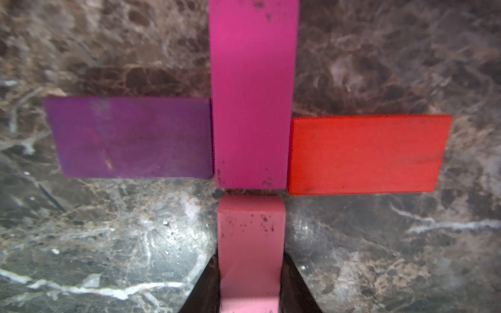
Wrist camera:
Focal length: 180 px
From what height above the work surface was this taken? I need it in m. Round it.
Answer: 0.08
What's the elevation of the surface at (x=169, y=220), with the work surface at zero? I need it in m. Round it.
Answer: 0.00
